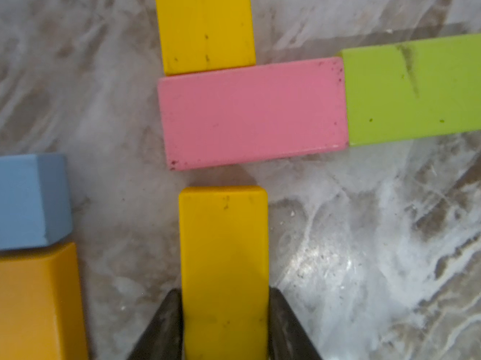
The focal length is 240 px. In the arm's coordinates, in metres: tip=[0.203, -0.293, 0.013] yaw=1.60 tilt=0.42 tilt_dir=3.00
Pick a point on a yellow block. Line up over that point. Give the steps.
Yellow block: at (223, 238)
Where the gripper would land: (226, 301)
Error right in the picture ~ -0.002 m
Error up in the picture ~ 0.028 m
Picture right, in the arm's axes = (cos(yaw), sin(yaw)) = (cos(1.60), sin(1.60)) = (-0.029, 1.000)
Picture up, in the arm's axes = (-sin(yaw), cos(yaw)) = (-1.000, -0.029)
Move = error right * picture right + error up * picture up = -0.002 * (-0.029, 1.000) + 0.028 * (-1.000, -0.029) = (-0.028, -0.003) m
New position = tip + move = (0.203, -0.293) + (-0.028, -0.003) = (0.175, -0.296) m
Distance to move = sqrt((-0.028)**2 + (-0.003)**2) = 0.028 m
Lined up already (within 0.02 m)? 0.028 >= 0.02, so no
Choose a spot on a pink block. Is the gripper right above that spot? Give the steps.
Pink block: at (253, 113)
Where the gripper would land: (226, 301)
Error right in the picture ~ 0.008 m
Error up in the picture ~ 0.066 m
Picture right, in the arm's axes = (cos(yaw), sin(yaw)) = (cos(1.60), sin(1.60)) = (-0.029, 1.000)
Picture up, in the arm's axes = (-sin(yaw), cos(yaw)) = (-1.000, -0.029)
Move = error right * picture right + error up * picture up = 0.008 * (-0.029, 1.000) + 0.066 * (-1.000, -0.029) = (-0.066, 0.006) m
New position = tip + move = (0.203, -0.293) + (-0.066, 0.006) = (0.137, -0.287) m
Distance to move = sqrt((-0.066)**2 + 0.006**2) = 0.066 m
Lined up (within 0.02 m)? 0.066 >= 0.02, so no
